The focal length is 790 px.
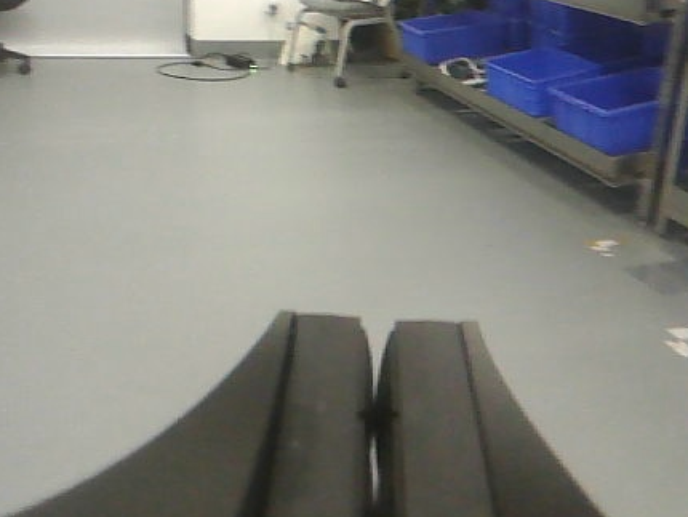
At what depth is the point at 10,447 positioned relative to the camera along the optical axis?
1541 mm

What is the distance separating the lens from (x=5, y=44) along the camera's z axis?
3.681 metres

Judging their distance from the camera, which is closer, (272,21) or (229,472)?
(229,472)

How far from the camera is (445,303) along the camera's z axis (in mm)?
2030

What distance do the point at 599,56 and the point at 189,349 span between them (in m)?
1.976

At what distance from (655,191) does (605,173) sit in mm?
154

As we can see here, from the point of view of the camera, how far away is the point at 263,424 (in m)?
0.087

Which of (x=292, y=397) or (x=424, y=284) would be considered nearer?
(x=292, y=397)

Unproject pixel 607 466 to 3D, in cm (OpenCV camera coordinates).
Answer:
(49.5, 38.9, 153.0)

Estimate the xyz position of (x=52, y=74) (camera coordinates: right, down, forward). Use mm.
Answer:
(-1433, -905, 3858)

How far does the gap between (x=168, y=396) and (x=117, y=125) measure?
193.7 cm

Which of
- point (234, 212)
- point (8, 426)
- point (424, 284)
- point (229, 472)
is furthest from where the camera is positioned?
point (234, 212)

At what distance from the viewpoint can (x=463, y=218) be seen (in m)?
2.475

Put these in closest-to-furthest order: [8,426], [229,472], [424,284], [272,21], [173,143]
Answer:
1. [229,472]
2. [8,426]
3. [424,284]
4. [173,143]
5. [272,21]

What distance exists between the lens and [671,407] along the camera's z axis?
5.521 feet

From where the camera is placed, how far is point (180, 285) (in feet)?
6.730

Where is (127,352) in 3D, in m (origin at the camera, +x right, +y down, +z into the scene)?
(-0.478, 0.206, 1.789)

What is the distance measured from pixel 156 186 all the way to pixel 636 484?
1779mm

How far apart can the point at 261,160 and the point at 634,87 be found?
1336mm

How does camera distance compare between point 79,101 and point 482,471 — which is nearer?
point 482,471

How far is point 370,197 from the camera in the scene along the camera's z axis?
2601 millimetres

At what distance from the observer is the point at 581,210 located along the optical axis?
253.2cm

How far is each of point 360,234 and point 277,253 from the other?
0.918ft
